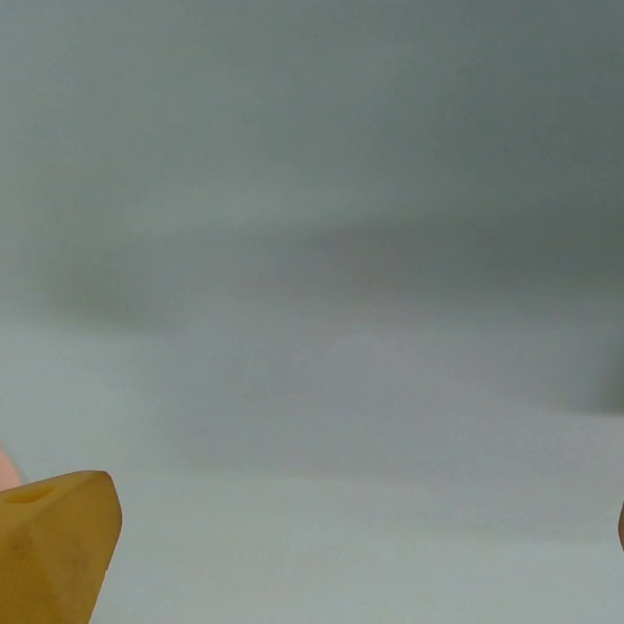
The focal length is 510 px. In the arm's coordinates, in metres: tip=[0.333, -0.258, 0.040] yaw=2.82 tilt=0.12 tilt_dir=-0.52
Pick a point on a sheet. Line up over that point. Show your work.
Sheet: at (373, 260)
Spot straight below the gripper: (383, 417)
Gap right in the image ≈ -0.002 m
Gap up in the image ≈ 0.038 m
Image right, in the arm's axes = (cos(yaw), sin(yaw)) = (cos(2.82), sin(2.82)) = (-0.949, 0.316)
Image up, in the arm's axes = (-sin(yaw), cos(yaw)) = (-0.316, -0.949)
Move = gap right × image right + gap up × image up = -0.002 × (-0.949, 0.316) + 0.038 × (-0.316, -0.949) = (-0.010, -0.037) m
Goal = tip + move = (0.333, -0.258) + (-0.010, -0.037) = (0.323, -0.295) m
Length of the move = √((-0.010)² + (-0.037)²) = 0.038 m
Lined up to begin with (within 0.02 m)? 0.038 ≥ 0.02, so no
